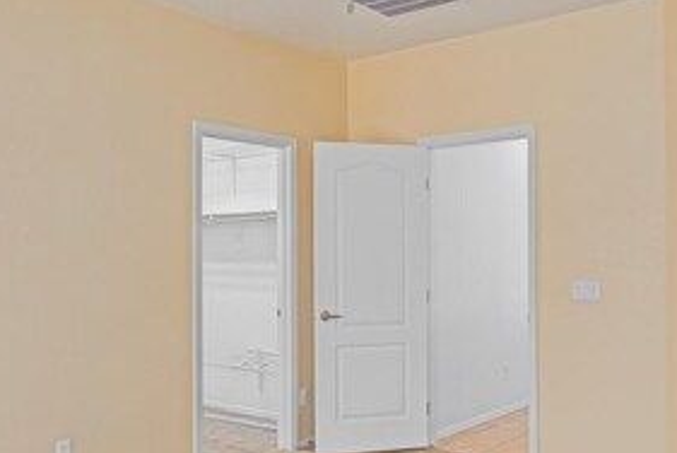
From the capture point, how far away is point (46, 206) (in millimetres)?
3687

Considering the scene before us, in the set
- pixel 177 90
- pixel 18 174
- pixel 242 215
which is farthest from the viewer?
pixel 242 215

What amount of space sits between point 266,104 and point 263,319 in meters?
1.79

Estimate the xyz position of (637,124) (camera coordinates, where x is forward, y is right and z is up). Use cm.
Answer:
(398, 165, 56)

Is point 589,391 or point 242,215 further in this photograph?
point 242,215

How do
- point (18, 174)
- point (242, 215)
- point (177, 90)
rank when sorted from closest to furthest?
point (18, 174), point (177, 90), point (242, 215)

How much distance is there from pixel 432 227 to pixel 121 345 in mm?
2231

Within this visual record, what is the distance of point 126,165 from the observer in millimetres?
4023

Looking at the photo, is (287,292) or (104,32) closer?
(104,32)

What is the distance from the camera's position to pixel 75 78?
3.82 m

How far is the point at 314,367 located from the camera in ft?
16.4

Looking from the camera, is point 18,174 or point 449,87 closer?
point 18,174

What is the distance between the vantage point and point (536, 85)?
173 inches

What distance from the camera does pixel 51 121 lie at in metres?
3.72

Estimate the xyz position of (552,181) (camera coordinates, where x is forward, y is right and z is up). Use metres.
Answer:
(4.29, 1.27, 0.26)

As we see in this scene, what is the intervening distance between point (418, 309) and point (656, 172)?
1.78 m

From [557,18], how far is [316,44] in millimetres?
1558

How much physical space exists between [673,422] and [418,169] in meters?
2.21

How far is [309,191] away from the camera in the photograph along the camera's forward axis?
5062 millimetres

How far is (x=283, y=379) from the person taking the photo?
4970mm

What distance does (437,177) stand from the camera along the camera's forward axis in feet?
17.5

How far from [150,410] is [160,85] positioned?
69.8 inches

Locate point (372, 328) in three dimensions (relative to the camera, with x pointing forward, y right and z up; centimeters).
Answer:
(489, 23, -68)
